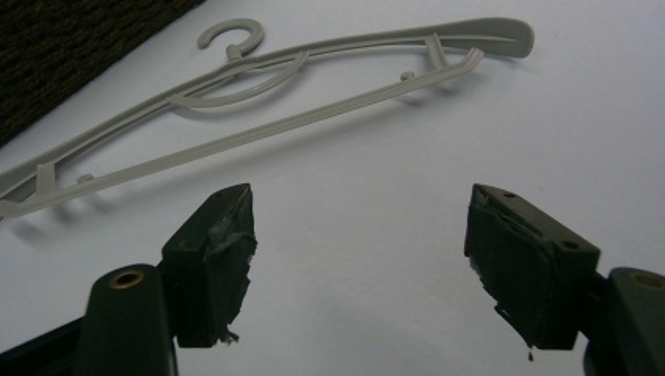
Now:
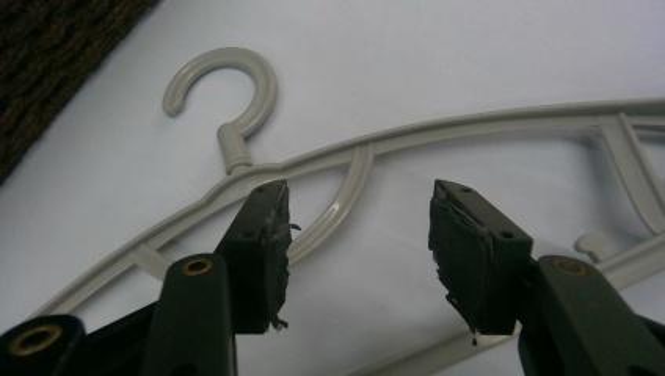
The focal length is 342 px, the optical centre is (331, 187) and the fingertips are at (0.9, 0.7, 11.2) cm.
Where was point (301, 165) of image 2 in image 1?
[271, 58]
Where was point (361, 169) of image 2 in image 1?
[300, 60]
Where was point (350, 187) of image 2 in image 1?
[292, 66]
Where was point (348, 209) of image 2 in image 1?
[290, 76]
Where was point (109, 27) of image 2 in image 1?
[173, 6]
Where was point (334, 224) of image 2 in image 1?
[281, 82]
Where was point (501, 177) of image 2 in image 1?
[377, 69]
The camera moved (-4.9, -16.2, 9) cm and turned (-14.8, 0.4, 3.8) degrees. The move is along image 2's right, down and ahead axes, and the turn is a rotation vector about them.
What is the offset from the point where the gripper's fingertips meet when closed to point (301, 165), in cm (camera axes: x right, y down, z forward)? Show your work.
Match in image 1: (271, 58)
Lens distortion: small
Corrected for the turn = (271, 58) rotated by (14.8, -0.4, -3.8) degrees = (247, -52)
Parallax in y = -52 - 165 = -217 px
Pixels from centre = -52 - 187 = -239 px
Depth = (focal length * move down - pixels from centre * move ahead) / parallax = (342 * (-16.2) - (-239) * 9) / (-217) = (-5540.4 - (-2151)) / (-217) = -3389.4 / (-217) = 15.6 cm
Right of the camera = (x - centre x) * depth / focal length = (301 - 331) * 15.6 / 342 = -1.4 cm
Down from the camera = (y - centre y) * depth / focal length = (165 - 187) * 15.6 / 342 = -1.0 cm
From the fingertips = (right, down, depth) - fingertips = (-1.4, -1.0, 15.6) - (0.9, 0.7, 11.2) = (-2.3, -1.7, 4.4) cm
Between the fingers? no
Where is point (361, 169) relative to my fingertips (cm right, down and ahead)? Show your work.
Match in image 1: (300, 60)
Lens distortion: small
Corrected for the turn = (300, 60) rotated by (14.8, -0.4, -3.8) degrees = (280, -51)
Parallax in y = -51 - 169 = -220 px
Pixels from centre = -51 - 187 = -238 px
Depth = (focal length * move down - pixels from centre * move ahead) / parallax = (342 * (-16.2) - (-238) * 9) / (-220) = (-5540.4 - (-2142)) / (-220) = -3398.4 / (-220) = 15.4 cm
Right of the camera = (x - centre x) * depth / focal length = (361 - 331) * 15.4 / 342 = 1.4 cm
Down from the camera = (y - centre y) * depth / focal length = (169 - 187) * 15.4 / 342 = -0.8 cm
From the fingertips = (right, down, depth) - fingertips = (1.4, -0.8, 15.4) - (0.9, 0.7, 11.2) = (0.5, -1.5, 4.2) cm
Between the fingers? no
